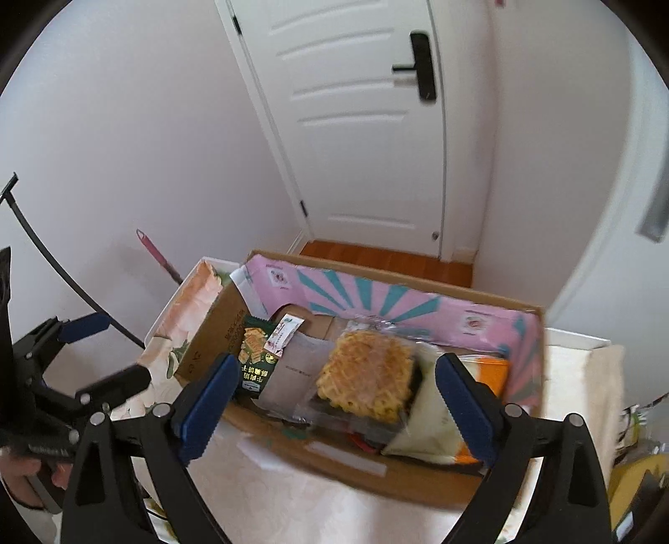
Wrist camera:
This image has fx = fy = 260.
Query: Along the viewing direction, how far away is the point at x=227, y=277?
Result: 42.6 cm
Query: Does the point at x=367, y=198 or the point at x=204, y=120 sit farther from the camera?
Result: The point at x=367, y=198
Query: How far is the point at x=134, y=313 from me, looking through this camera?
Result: 68.8 cm
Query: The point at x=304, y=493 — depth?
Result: 20.3 cm
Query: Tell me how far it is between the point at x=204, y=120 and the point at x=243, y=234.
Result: 55.6 cm
